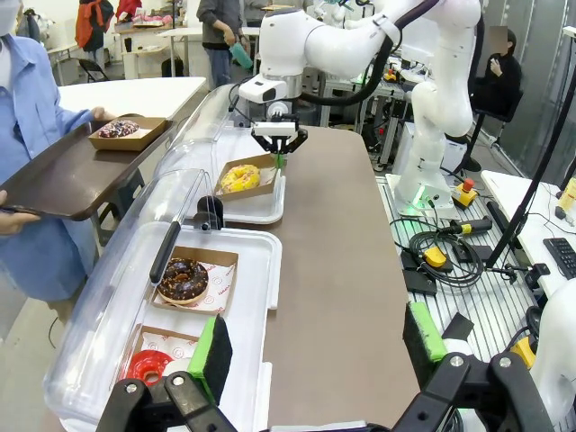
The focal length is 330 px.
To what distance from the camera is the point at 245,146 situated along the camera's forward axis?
0.942m

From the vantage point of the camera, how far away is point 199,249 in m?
0.586

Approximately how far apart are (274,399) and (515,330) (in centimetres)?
68.4

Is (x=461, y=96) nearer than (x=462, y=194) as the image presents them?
Yes

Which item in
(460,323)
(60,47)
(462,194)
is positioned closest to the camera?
(460,323)

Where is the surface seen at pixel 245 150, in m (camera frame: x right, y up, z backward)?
(-0.123, 0.203, -0.924)

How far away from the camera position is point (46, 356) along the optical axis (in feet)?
3.812

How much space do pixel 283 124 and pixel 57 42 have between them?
444.4 cm

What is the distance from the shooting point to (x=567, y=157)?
2341 millimetres

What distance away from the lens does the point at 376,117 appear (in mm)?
2735

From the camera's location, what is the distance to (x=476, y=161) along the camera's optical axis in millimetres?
2986

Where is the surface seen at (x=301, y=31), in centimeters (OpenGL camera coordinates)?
(2.6, 34.9, -53.5)

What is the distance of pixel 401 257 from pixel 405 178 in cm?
31.7

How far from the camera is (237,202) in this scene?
738mm

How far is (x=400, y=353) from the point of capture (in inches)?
19.52

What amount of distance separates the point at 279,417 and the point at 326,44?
618 millimetres

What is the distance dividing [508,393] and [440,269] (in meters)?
0.833

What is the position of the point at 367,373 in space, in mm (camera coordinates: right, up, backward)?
(126, -240, -467)

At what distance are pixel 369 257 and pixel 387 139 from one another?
2206mm

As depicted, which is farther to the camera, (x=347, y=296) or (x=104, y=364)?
(x=347, y=296)

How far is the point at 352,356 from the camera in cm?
48.8

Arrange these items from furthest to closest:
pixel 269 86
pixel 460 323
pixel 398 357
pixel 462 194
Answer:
pixel 462 194, pixel 460 323, pixel 269 86, pixel 398 357

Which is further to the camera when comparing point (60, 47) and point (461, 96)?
point (60, 47)
